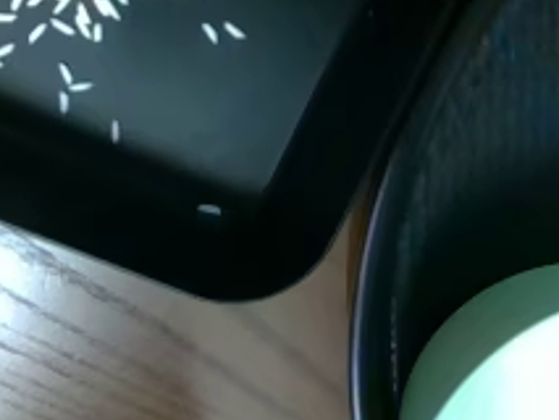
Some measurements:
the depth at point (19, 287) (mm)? 249 mm.
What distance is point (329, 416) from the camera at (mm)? 277 mm.
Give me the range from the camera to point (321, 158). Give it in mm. 231 mm.
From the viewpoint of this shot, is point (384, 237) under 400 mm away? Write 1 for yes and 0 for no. 1
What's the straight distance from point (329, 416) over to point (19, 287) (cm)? 10.5 cm.
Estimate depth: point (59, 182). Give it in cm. 23.0 cm.
